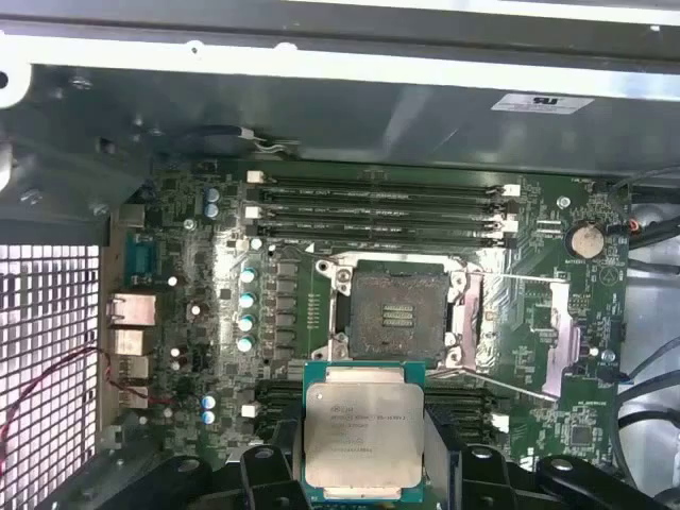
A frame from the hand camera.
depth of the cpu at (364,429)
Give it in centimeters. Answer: 15.5
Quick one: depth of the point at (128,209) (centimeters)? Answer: 23.9
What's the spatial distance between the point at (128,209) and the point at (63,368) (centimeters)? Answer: 9.0
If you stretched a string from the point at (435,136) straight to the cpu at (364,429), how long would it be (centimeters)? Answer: 14.5
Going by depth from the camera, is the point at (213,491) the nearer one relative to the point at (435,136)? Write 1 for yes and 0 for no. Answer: 1
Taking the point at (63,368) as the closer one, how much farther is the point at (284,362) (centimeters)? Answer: 6.5
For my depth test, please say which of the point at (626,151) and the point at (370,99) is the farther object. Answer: point at (626,151)
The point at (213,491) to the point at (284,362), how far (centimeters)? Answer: 16.5
